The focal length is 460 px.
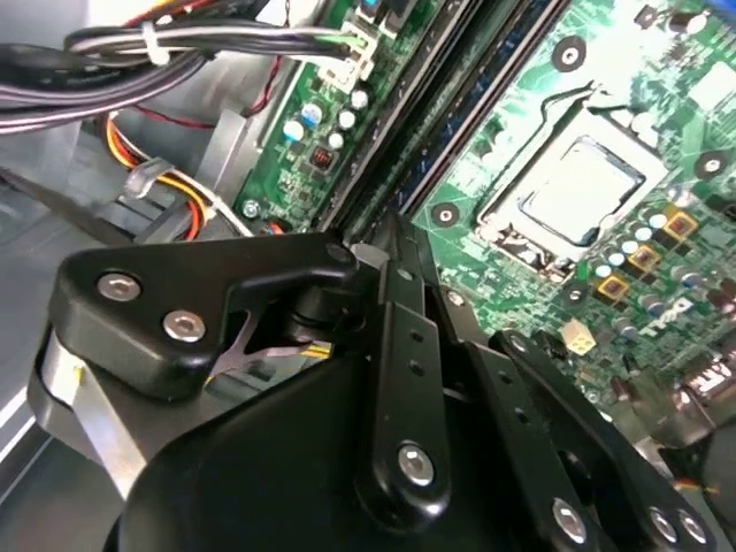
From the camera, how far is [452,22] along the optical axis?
14.4 centimetres

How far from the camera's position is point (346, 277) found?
11.5 centimetres

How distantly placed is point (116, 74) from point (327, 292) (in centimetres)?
8.5

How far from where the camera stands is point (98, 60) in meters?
0.12

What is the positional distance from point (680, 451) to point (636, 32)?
0.18 m

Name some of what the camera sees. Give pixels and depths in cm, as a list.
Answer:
- processor socket (575, 190): 18.3 cm

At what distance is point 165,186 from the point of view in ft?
0.59

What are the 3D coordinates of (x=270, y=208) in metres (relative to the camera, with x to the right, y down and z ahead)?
(-0.042, -0.028, 0.201)

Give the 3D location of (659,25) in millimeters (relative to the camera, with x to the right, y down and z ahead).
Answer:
(101, -85, 155)

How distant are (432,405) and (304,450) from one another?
0.077ft

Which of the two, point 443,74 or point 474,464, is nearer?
point 474,464

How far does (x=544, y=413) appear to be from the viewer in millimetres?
107

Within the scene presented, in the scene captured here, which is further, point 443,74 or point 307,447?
point 443,74

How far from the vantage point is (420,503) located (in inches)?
2.36

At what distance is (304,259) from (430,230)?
4.10 inches

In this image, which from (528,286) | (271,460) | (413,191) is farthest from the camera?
(528,286)

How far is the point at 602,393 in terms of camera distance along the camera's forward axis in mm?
247

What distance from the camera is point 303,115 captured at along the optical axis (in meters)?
0.17
